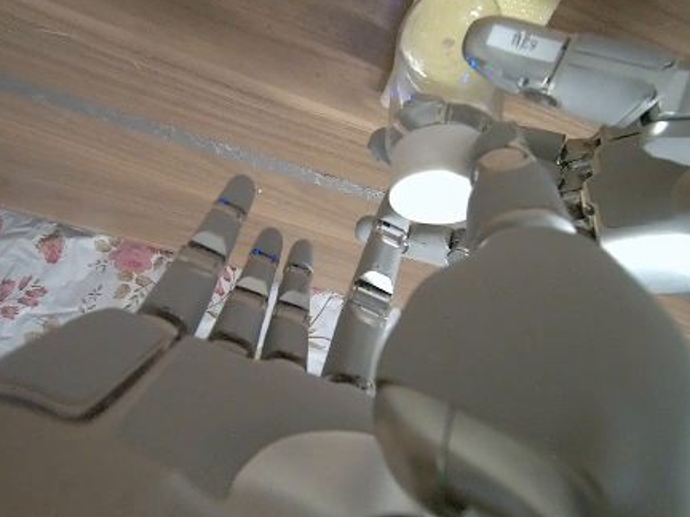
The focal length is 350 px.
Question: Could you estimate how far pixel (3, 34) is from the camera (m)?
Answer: about 0.253 m

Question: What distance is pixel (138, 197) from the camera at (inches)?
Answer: about 16.3 in

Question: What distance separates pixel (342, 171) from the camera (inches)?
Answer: about 14.1 in

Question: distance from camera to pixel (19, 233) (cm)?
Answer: about 47.4 cm

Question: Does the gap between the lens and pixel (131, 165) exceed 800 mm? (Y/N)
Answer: N

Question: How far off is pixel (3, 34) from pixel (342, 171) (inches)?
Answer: about 11.0 in

